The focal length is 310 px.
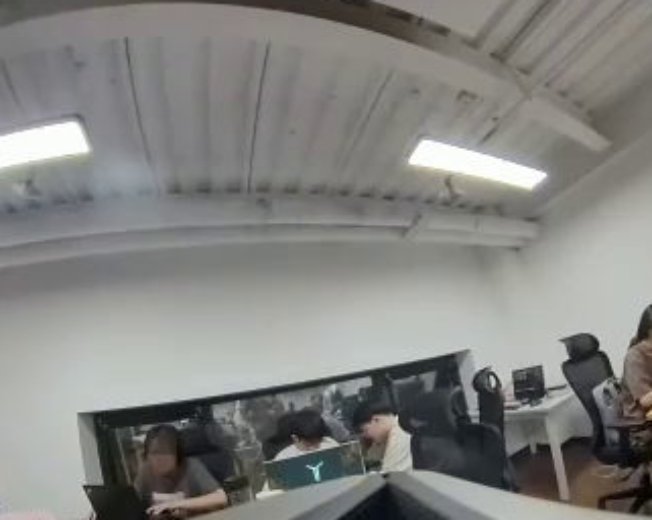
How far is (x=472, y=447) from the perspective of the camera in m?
0.754

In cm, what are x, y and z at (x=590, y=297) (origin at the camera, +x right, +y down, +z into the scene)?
(267.0, 26.4, 246.4)

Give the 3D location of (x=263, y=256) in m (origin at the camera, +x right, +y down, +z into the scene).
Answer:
(-0.566, -0.035, 2.786)

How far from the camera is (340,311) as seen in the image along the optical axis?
109.41 inches

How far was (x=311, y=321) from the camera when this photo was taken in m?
2.666

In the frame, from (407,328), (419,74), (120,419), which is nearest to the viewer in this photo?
(419,74)

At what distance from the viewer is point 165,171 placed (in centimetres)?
225.6

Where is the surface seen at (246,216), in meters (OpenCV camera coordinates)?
(-0.542, -0.307, 2.132)

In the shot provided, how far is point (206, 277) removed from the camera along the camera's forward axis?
256.7cm

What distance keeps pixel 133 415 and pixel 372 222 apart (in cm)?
250.9

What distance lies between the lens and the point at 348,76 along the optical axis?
6.148ft

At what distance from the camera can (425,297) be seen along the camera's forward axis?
10.191ft

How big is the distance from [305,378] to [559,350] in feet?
8.946

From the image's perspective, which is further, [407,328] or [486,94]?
[407,328]

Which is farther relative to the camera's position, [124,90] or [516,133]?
[516,133]

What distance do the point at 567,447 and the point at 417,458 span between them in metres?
2.663

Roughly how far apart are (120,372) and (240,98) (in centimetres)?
212.6

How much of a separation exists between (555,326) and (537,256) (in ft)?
2.707

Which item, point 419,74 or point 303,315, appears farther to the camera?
point 303,315

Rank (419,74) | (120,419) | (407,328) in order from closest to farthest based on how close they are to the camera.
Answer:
1. (419,74)
2. (120,419)
3. (407,328)

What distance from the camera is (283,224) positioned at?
2.395 meters

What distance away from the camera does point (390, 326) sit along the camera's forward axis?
2.861 m

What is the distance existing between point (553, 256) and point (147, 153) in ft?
12.767
